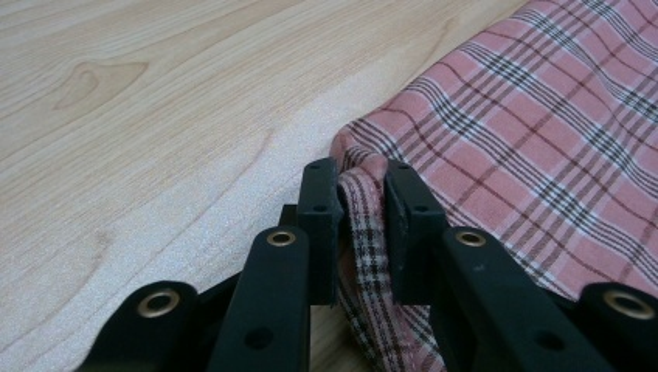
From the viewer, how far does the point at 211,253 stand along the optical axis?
10.4cm

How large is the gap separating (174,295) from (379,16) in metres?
0.159

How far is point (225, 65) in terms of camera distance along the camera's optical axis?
14.4 cm

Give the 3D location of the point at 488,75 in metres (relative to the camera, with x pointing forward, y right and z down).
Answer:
(0.124, 0.059, -0.041)

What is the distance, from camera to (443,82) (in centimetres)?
12.2

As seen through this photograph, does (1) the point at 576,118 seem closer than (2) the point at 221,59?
Yes

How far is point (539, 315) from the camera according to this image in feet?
0.164

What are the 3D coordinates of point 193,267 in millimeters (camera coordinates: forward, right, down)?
(101, -41, 24)

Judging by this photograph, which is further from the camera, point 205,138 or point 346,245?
point 205,138

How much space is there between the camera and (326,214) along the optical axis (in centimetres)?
7.5

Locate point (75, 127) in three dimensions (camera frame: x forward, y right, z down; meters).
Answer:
(0.123, -0.094, -0.022)

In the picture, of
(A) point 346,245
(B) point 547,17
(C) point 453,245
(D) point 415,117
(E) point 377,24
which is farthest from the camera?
(E) point 377,24

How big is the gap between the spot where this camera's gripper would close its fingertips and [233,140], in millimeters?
53

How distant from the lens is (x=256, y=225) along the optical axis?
0.358 feet

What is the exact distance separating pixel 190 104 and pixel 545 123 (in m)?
0.130

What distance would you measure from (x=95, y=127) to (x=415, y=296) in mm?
125

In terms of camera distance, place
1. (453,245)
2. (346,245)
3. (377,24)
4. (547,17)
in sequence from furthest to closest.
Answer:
(377,24)
(547,17)
(346,245)
(453,245)

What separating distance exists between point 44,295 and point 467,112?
0.142 m

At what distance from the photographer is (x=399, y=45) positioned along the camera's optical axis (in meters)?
0.158

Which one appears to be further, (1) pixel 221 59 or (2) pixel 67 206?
(1) pixel 221 59

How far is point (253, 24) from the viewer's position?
15.9 centimetres

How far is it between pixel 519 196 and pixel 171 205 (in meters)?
0.110

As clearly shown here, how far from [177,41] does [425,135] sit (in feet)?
0.386

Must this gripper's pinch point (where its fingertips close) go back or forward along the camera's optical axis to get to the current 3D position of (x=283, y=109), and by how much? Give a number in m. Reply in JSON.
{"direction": "forward", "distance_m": 0.021}

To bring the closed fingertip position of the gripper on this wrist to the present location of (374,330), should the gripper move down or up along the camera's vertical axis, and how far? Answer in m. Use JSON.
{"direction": "down", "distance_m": 0.027}

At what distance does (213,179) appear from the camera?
11.7 centimetres

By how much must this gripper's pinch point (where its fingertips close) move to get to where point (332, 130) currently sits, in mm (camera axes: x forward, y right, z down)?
(17, -8, -29)
